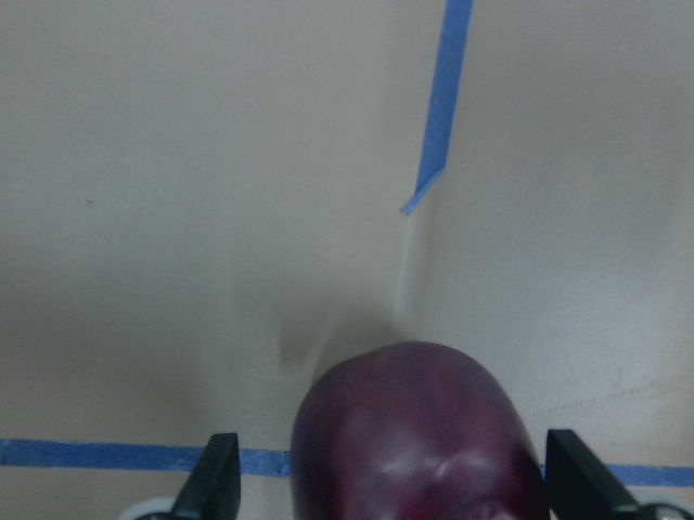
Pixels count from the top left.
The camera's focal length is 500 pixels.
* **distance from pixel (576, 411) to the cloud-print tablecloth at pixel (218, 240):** no cloud-print tablecloth in view
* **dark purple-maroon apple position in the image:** (418, 434)
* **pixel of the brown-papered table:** (163, 218)
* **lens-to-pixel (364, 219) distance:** 18.5 centimetres
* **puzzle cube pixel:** no puzzle cube visible
